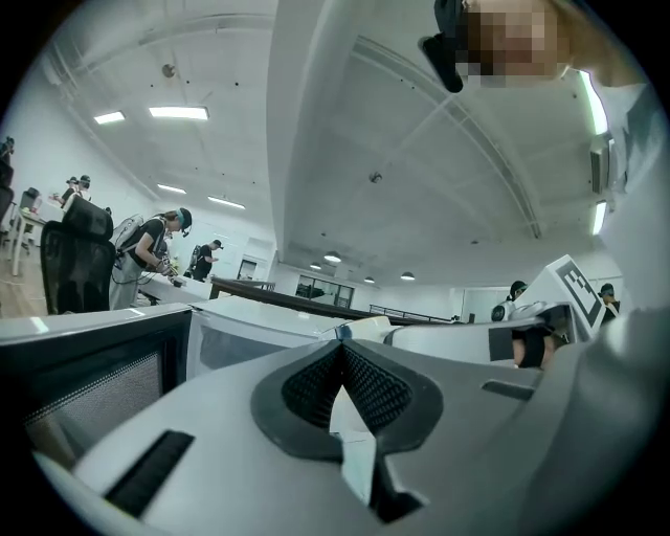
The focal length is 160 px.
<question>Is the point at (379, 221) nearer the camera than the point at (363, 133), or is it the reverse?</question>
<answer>point at (363, 133)</answer>
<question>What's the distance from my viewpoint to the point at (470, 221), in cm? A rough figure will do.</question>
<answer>306</answer>
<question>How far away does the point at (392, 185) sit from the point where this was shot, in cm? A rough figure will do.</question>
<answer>284</answer>
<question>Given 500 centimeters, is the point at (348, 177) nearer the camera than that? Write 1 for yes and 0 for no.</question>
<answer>1</answer>
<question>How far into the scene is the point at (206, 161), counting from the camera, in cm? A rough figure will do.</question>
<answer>284</answer>
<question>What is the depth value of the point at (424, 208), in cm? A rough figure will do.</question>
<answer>320</answer>
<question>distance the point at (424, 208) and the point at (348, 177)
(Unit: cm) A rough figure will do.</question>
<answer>183</answer>
